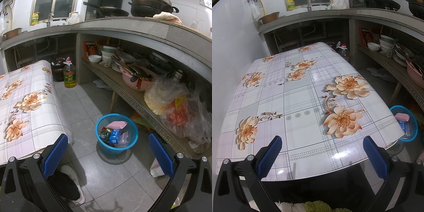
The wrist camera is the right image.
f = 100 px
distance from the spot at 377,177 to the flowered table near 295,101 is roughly 660 mm
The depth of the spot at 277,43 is 1239 mm.
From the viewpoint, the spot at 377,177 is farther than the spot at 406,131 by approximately 63 mm.
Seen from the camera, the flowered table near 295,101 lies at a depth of 278 mm.
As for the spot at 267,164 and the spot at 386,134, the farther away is the spot at 386,134.
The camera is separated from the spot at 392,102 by 684 mm.
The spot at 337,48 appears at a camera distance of 1017 mm.
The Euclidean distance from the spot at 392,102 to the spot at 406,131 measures 390 mm.
